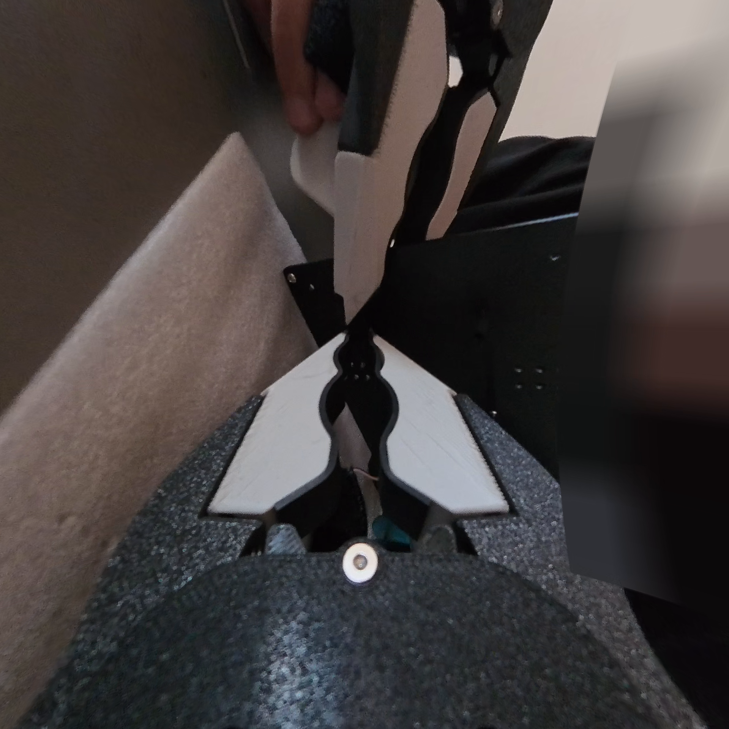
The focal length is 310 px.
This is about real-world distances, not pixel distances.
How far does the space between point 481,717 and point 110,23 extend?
166 mm

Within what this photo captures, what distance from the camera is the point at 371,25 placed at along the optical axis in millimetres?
77

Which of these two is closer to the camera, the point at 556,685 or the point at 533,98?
the point at 556,685

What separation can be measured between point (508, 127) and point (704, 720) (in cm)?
150.5

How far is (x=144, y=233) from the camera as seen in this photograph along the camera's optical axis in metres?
0.088

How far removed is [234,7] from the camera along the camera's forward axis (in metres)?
0.132

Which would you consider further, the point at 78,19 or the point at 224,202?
the point at 224,202

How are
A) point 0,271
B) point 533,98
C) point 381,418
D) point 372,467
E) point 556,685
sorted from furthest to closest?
1. point 533,98
2. point 372,467
3. point 381,418
4. point 0,271
5. point 556,685

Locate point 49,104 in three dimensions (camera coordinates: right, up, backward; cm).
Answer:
(-7.1, 5.9, -6.9)

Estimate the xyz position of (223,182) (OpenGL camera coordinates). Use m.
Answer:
(-0.055, 0.071, -0.119)

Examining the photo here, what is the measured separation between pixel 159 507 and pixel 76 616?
31mm

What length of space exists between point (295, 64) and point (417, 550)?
0.150m

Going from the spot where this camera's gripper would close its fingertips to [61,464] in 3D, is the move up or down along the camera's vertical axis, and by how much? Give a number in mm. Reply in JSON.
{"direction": "down", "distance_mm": 36}

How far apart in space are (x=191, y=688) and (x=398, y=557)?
32 millimetres

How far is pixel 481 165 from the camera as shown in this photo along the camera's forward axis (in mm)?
139

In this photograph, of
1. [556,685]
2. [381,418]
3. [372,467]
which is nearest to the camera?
[556,685]

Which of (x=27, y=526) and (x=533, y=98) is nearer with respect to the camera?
(x=27, y=526)

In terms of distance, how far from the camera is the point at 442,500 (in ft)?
0.215

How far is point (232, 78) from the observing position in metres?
0.130

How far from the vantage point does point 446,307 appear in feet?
0.425

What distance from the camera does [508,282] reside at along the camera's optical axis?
0.371 ft

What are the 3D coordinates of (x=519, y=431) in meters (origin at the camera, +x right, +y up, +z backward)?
(0.082, -0.036, -0.162)

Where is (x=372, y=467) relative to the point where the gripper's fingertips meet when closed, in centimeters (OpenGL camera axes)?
(0.7, -9.8, -9.6)

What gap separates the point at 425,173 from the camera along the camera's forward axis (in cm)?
13.2

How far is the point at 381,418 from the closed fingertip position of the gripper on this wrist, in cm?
7.2

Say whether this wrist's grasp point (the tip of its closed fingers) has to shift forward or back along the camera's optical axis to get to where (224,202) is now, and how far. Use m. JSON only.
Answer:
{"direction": "back", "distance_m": 0.034}

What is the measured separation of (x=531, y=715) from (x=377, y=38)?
0.133 metres
